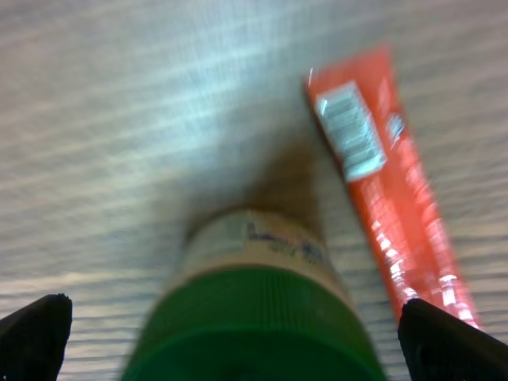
How much do I need to move up or down, in my own frame, to center the gripper on the orange pack at column 354, row 101? I need it in mm. 48 mm up.
How much more must the gripper move forward for its fingers to be level with the orange pack at column 354, row 101? I need it in mm. 57 mm.
In the left-right direction, how far is the orange pack at column 354, row 101 from the fingers? I need it in mm. 43 mm to the right.
